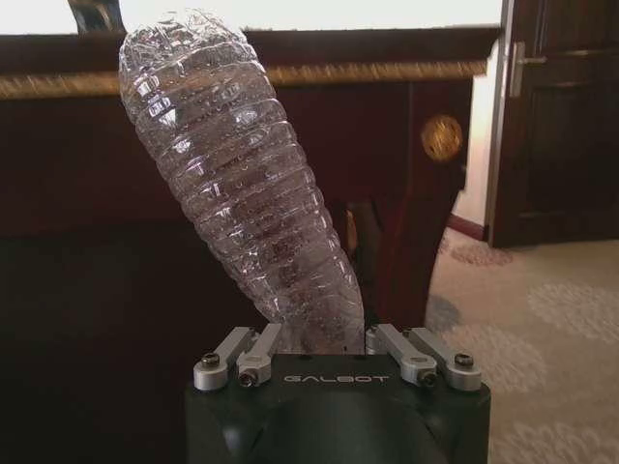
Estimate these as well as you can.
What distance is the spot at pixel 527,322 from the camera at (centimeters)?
131.3
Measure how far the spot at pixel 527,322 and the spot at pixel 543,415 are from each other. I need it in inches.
17.8
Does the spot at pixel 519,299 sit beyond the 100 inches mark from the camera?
Nope.
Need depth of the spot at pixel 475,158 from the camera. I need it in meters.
2.041
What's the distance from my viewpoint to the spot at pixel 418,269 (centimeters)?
48.7
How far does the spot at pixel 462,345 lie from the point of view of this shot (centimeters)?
120.3
